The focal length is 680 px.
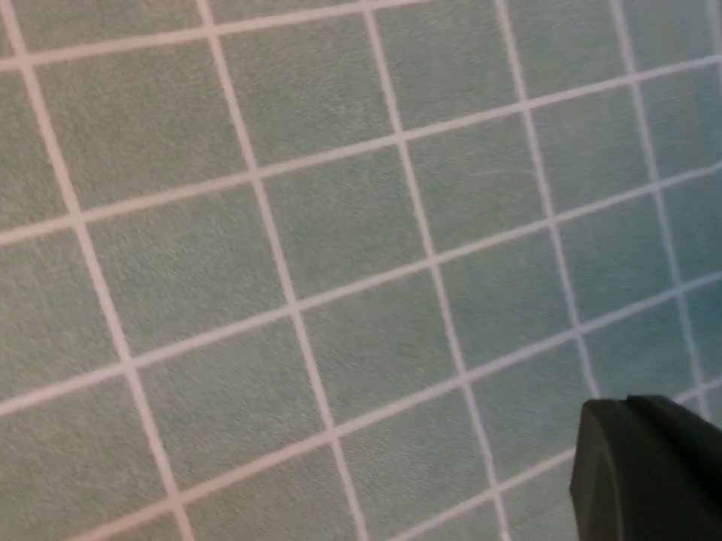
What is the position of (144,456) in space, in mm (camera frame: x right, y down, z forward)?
(-59, 51, 187)

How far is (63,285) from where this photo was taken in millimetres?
175

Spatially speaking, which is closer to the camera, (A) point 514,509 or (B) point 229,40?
(B) point 229,40

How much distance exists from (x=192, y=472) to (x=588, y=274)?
0.148 metres

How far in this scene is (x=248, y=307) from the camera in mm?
193

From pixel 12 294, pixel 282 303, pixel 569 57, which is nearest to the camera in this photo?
pixel 12 294

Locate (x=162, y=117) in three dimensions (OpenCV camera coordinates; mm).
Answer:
(-53, -41, 183)

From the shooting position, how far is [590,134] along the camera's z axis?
238 millimetres

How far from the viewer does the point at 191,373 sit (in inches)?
7.48

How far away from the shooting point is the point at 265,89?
0.194m

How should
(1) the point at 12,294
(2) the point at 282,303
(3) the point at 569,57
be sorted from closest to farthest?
(1) the point at 12,294, (2) the point at 282,303, (3) the point at 569,57

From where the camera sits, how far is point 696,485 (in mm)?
90

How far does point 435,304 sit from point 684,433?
11.8cm

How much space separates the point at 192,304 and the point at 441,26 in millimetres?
115

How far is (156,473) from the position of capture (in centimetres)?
18.8

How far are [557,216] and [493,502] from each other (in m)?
0.101

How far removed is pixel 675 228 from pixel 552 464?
0.328ft

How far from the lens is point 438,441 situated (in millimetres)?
222

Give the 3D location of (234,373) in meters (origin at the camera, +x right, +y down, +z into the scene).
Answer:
(-0.036, 0.029, 0.195)

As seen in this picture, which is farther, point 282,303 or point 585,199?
point 585,199

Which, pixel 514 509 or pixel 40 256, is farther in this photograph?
pixel 514 509

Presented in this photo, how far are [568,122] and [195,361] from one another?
14.7cm

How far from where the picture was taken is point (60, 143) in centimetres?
17.3
